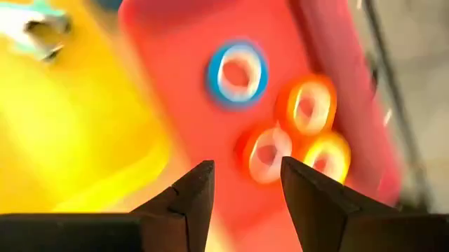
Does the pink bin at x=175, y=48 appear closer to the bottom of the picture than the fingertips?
no

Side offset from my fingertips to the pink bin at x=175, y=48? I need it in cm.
6.0 cm left

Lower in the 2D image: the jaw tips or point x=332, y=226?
point x=332, y=226

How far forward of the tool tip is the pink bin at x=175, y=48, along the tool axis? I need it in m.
around 0.139 m

